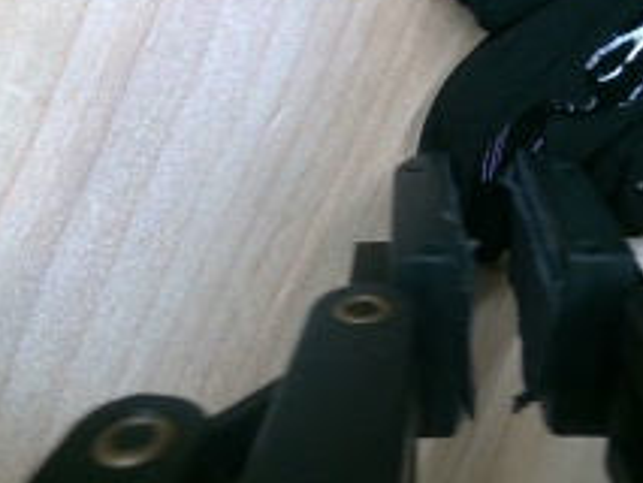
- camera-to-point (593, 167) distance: 93 mm
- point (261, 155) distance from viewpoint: 116 mm
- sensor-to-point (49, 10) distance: 123 mm
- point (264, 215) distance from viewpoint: 115 mm
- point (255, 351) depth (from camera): 113 mm
